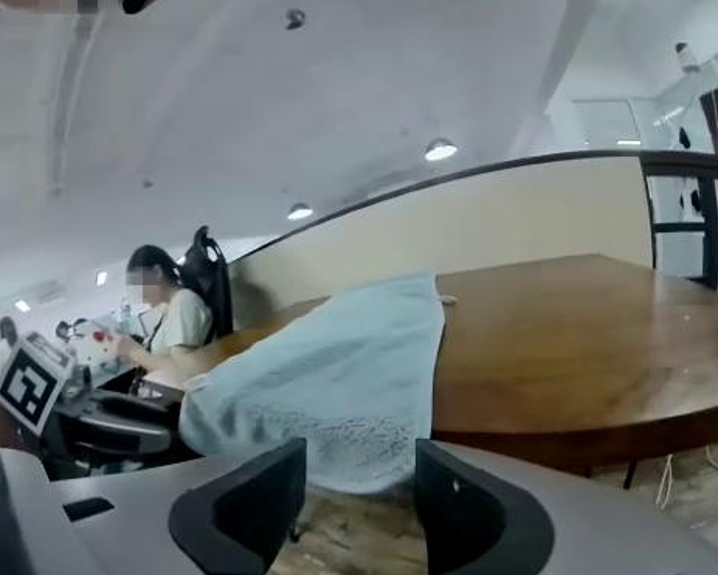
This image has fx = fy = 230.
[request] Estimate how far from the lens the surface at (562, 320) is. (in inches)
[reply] 7.6 in.
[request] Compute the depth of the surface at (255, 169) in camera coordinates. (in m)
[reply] 4.096 m.
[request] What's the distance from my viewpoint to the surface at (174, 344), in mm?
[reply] 674 mm.
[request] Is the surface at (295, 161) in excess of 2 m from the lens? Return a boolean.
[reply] True
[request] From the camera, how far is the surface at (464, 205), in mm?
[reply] 603 mm.
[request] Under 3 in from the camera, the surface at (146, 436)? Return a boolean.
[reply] False
